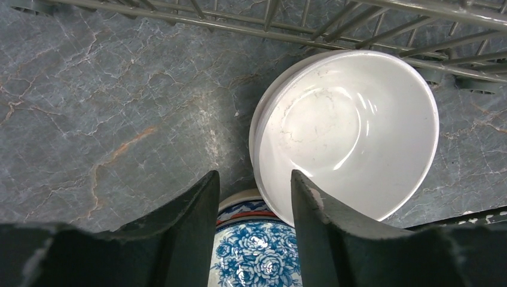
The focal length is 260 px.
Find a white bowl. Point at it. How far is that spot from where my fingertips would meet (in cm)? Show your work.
Where the fingertips would meet: pixel (253, 176), depth: about 14.9 cm
White bowl: pixel (347, 125), depth: about 18.6 cm
Forward = object depth - fingertip depth = 18.6 - 14.9 = 3.7 cm
Right of the fingertips: about 6.7 cm
Down from the fingertips: about -3.2 cm
Straight-line distance = sqrt(forward^2 + right^2 + down^2) = sqrt(3.7^2 + 6.7^2 + (-3.2)^2) = 8.3 cm
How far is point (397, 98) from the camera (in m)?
0.155
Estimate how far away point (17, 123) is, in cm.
24.6
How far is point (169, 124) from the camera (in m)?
0.249
